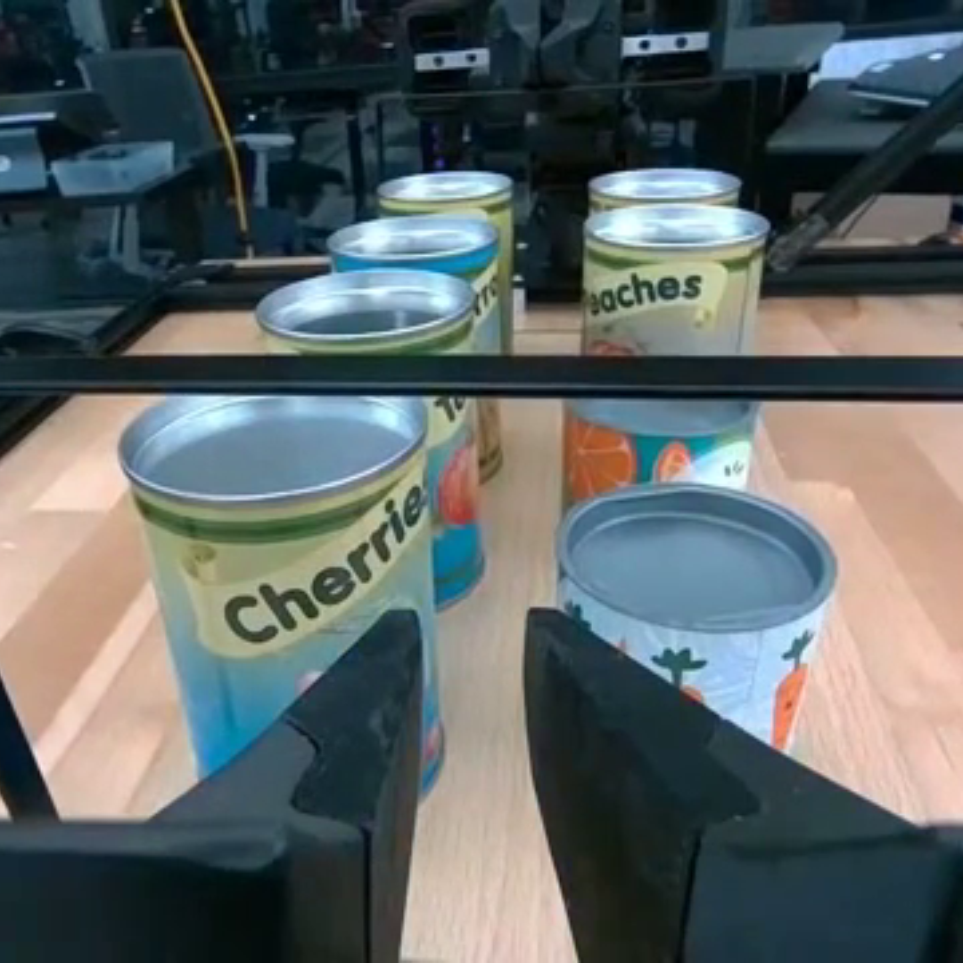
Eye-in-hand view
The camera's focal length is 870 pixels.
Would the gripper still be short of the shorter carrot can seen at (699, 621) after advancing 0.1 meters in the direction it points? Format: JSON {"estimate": false}
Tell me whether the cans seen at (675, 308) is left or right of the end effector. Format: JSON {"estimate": "right"}
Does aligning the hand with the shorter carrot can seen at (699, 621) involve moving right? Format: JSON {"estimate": true}
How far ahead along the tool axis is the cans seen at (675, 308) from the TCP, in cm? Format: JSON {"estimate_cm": 21.9}
